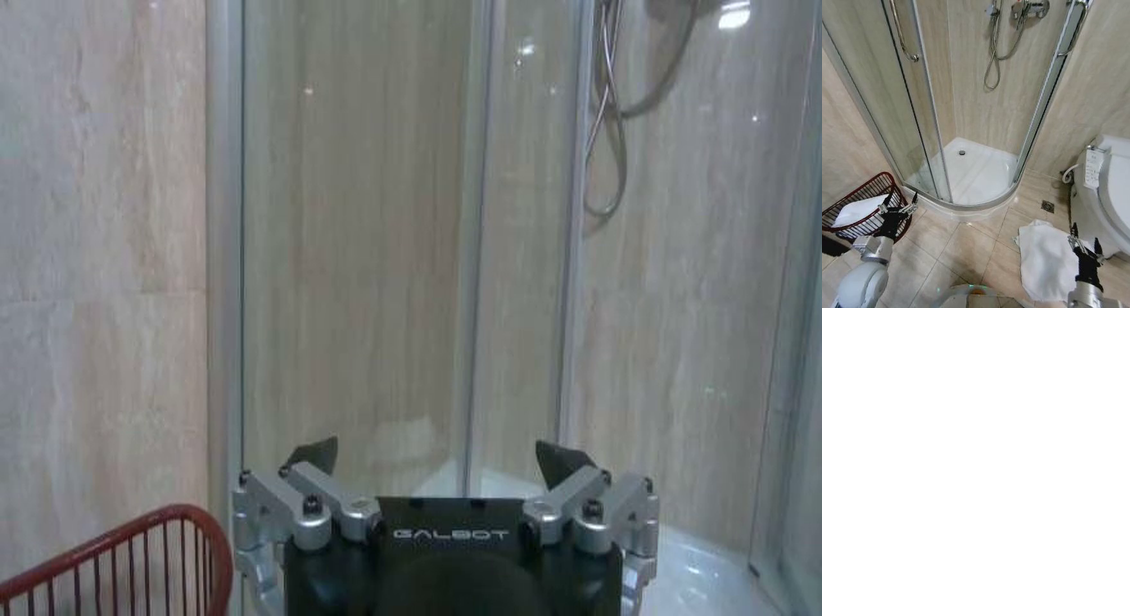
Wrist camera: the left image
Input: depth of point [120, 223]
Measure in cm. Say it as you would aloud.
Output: forty-five centimetres
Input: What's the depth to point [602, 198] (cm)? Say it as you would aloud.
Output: one hundred two centimetres
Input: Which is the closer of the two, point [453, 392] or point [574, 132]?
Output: point [453, 392]
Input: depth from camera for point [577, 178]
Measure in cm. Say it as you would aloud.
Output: one hundred four centimetres
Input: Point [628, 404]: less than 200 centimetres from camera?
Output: yes
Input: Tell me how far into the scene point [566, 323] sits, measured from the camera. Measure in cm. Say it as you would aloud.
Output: one hundred seven centimetres
